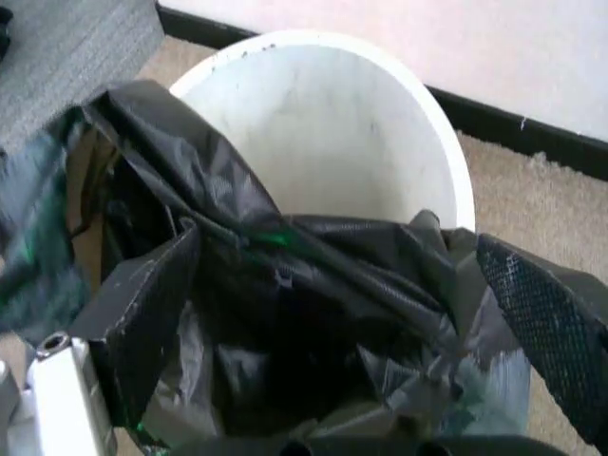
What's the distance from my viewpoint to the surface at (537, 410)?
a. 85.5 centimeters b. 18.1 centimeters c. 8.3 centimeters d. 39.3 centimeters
d
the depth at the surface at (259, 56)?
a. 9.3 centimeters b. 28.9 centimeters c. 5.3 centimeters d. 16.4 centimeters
b
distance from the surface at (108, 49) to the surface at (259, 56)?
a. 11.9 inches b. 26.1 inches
b
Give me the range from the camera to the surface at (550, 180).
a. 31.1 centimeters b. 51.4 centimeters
b
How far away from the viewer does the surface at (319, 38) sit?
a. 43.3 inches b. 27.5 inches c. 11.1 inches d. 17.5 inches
c
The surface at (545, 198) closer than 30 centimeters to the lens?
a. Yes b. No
b
